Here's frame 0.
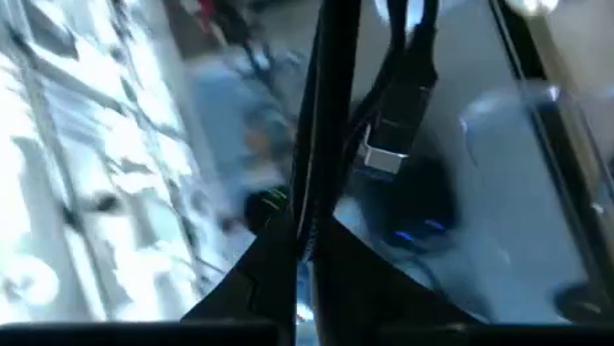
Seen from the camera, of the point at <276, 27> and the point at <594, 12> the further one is the point at <276, 27>.
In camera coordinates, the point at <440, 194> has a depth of 285 cm.
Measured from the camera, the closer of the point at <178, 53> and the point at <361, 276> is the point at <361, 276>.
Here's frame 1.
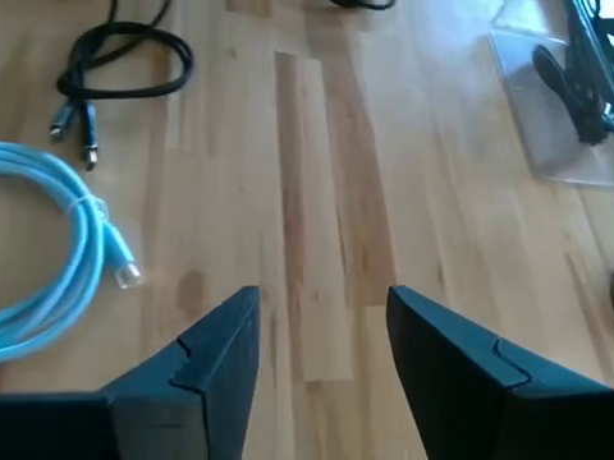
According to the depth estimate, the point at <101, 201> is 25 cm from the camera.
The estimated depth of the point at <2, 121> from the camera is 27 cm.
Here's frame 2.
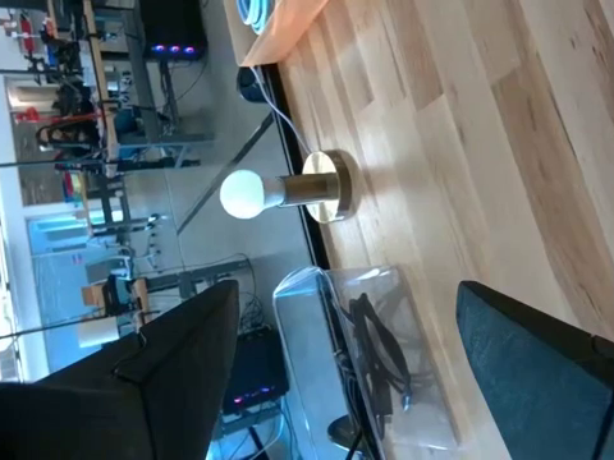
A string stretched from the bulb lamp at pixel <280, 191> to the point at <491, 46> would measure 28 cm.
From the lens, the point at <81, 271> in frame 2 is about 406 cm away.
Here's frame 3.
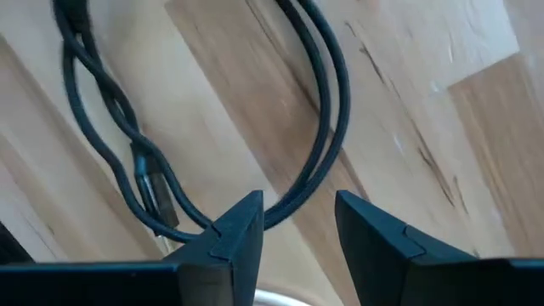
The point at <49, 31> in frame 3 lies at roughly 15 cm from the camera.
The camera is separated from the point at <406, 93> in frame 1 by 40 cm.
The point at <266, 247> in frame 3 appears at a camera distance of 17 cm.
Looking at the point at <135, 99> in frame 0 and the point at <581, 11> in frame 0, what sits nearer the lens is the point at <581, 11> in frame 0.
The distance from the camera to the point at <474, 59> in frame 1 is 46 cm.
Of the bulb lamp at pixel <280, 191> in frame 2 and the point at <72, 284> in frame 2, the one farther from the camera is the point at <72, 284> in frame 2.
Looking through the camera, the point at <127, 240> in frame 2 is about 427 cm away.
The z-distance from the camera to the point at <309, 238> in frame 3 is 17 cm.
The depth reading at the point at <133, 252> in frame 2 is 442 cm.
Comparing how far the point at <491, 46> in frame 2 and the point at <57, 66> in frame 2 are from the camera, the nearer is the point at <491, 46> in frame 2.
